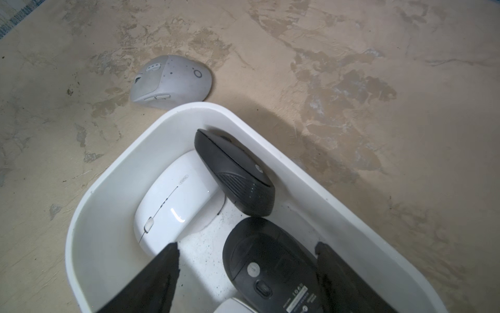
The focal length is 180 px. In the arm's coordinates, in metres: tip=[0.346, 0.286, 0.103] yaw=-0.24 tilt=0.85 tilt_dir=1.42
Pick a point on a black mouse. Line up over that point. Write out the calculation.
Black mouse: pixel (270, 268)
Going straight down, the gripper lands at: (254, 247)
Gap right in the image ≈ 0.013 m
Gap up in the image ≈ -0.013 m
Image right, in the arm's axes = (cos(yaw), sin(yaw)) = (cos(-0.24), sin(-0.24)) = (0.971, -0.238)
Image up, in the arm's axes = (-sin(yaw), cos(yaw)) = (0.238, 0.971)
Move = gap right · image right + gap up · image up = 0.013 · (0.971, -0.238) + (-0.013) · (0.238, 0.971) = (0.010, -0.016) m
Target = tip + move = (0.346, 0.286) + (0.010, -0.016) = (0.356, 0.270) m
Distance to move = √(0.010² + (-0.016)²) = 0.019 m
Lined up to begin with (within 0.02 m)? 0.019 < 0.02, so yes
